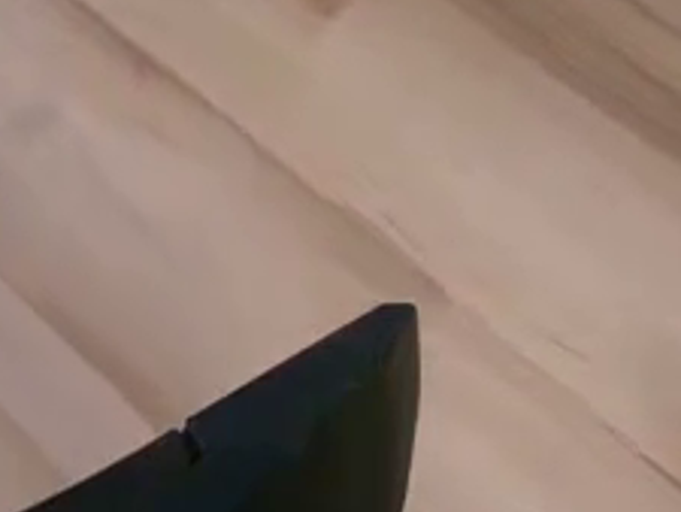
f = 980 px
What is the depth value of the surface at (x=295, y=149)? 51.0cm.
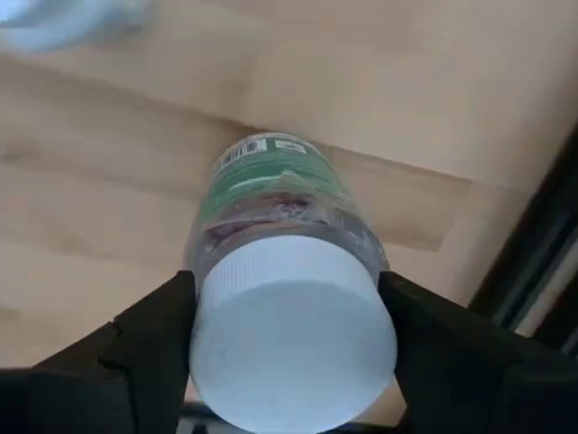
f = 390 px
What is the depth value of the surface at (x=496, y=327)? 7.7cm.
